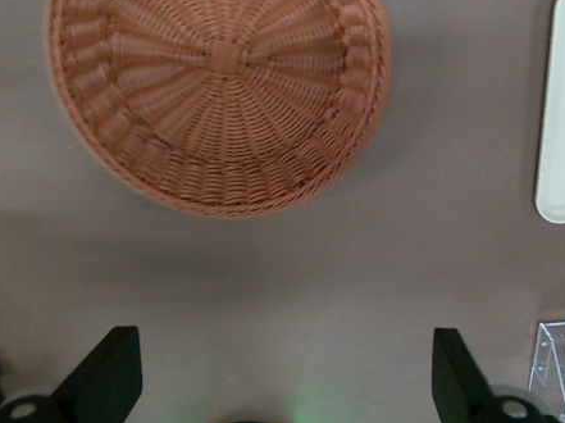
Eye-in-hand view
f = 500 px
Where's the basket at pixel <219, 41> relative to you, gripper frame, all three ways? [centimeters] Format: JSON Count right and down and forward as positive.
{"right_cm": -8.6, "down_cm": -12.5, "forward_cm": 32.2}

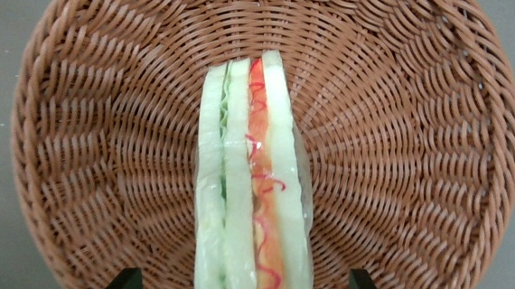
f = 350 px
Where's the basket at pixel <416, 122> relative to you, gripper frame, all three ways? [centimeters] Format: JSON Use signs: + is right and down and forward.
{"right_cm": 10.9, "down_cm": -6.7, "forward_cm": 8.5}

